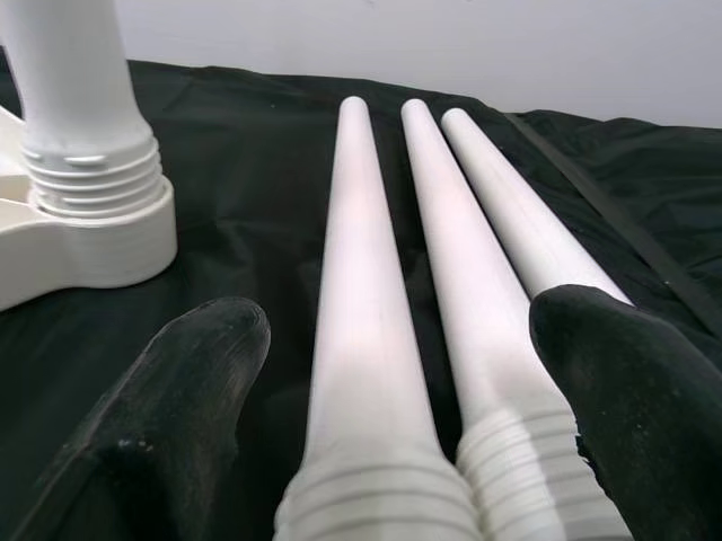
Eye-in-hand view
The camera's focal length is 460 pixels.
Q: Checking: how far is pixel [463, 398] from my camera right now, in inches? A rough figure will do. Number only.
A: 6
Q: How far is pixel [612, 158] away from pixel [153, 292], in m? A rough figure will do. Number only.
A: 0.43
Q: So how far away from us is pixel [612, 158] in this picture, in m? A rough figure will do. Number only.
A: 0.44
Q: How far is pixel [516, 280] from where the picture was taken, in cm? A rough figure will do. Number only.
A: 20
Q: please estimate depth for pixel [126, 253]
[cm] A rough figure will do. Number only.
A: 20
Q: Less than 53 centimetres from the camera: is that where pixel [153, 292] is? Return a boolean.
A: true
